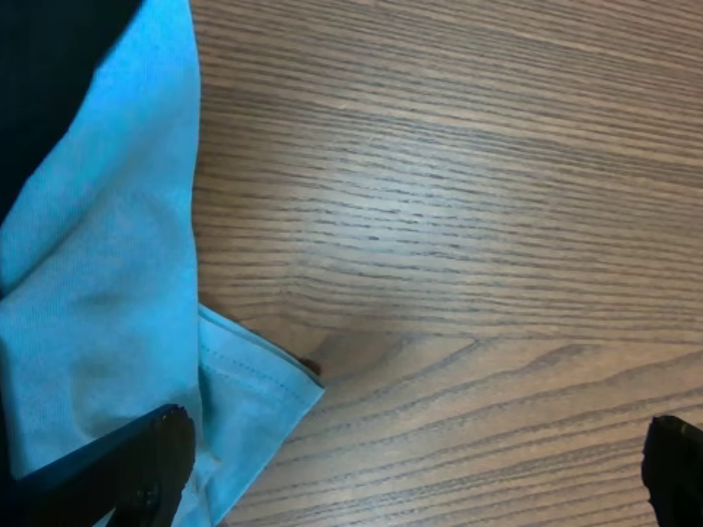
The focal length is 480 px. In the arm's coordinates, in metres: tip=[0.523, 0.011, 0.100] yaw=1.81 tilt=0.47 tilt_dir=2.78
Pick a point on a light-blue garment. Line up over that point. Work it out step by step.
Light-blue garment: at (113, 343)
Spot straight below the gripper: (350, 327)
Offset right in the image ≈ -0.083 m
Offset up in the image ≈ 0.002 m
Image right, in the arm's axes = (cos(yaw), sin(yaw)) = (cos(1.81), sin(1.81)) = (-0.237, 0.972)
Image up, in the arm's axes = (-sin(yaw), cos(yaw)) = (-0.972, -0.237)
Move = offset right · image right + offset up · image up = -0.083 · (-0.237, 0.972) + 0.002 · (-0.972, -0.237) = (0.018, -0.081) m
Goal = tip + move = (0.523, 0.011) + (0.018, -0.081) = (0.541, -0.070) m
Distance to move = √(0.018² + (-0.081)²) = 0.083 m
Lined up already (within 0.02 m)? 0.083 ≥ 0.02, so no
